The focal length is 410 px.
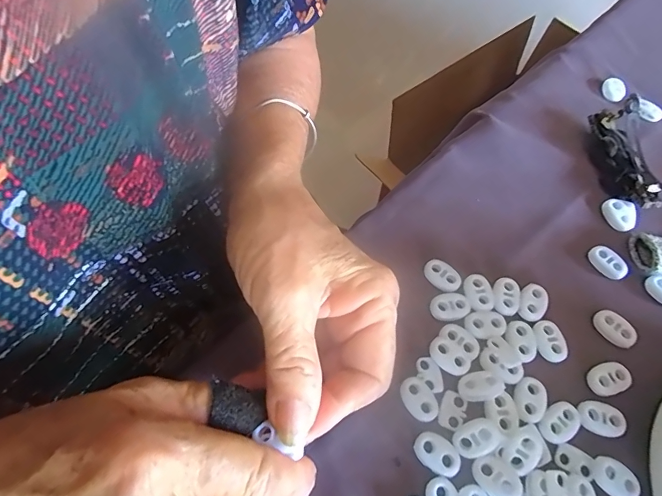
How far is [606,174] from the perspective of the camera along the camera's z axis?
28.1cm

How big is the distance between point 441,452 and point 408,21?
1684 millimetres

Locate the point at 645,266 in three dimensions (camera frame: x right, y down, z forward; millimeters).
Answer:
(188, 11, 247)

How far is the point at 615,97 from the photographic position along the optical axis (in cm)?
31.9

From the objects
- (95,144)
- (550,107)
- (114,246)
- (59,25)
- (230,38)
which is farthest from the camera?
(550,107)

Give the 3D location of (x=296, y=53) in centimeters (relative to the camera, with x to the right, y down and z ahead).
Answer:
(-2.3, -13.4, 28.4)

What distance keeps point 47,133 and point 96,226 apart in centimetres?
4.7

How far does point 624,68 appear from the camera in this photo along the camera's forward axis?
339 millimetres

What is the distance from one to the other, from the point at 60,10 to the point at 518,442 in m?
0.25

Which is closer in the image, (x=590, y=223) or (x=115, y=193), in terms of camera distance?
(x=115, y=193)

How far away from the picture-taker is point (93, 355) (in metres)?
0.22

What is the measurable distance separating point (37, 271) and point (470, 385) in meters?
0.20

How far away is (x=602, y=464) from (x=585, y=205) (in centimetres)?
15.6

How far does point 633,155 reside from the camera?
10.64 inches

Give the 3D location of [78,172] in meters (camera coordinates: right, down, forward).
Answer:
(-0.098, -0.030, 0.162)

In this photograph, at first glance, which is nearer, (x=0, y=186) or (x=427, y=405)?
(x=0, y=186)

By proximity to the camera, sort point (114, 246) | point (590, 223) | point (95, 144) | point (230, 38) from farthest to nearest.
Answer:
point (590, 223) → point (230, 38) → point (114, 246) → point (95, 144)

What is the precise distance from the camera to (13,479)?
12.7 cm

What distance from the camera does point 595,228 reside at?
0.26m

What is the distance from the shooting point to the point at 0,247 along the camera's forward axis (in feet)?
0.49

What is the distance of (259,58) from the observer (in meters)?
0.27

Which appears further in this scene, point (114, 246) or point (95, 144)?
point (114, 246)

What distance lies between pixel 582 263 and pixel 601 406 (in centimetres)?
8.6
